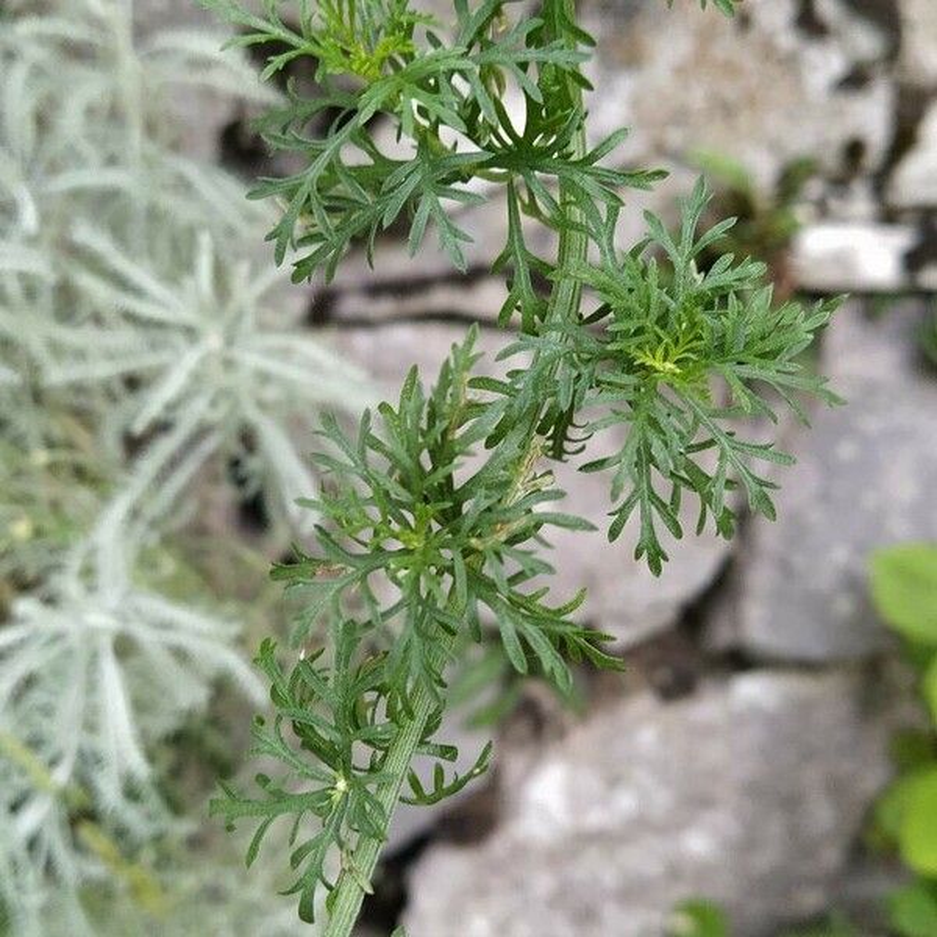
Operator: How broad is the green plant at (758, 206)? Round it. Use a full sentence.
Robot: A gripper closing on the green plant at (758, 206) needs an opening of about 4 centimeters.
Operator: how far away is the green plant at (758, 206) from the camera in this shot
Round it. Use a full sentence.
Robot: Relative to the camera, the green plant at (758, 206) sits at a depth of 51 centimeters.
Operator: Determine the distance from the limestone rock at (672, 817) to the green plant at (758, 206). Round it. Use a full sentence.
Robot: Between the limestone rock at (672, 817) and the green plant at (758, 206), the distance is 18 centimeters.
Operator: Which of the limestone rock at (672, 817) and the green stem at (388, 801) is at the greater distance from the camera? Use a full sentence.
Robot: Out of the limestone rock at (672, 817) and the green stem at (388, 801), the one further from the camera is the limestone rock.
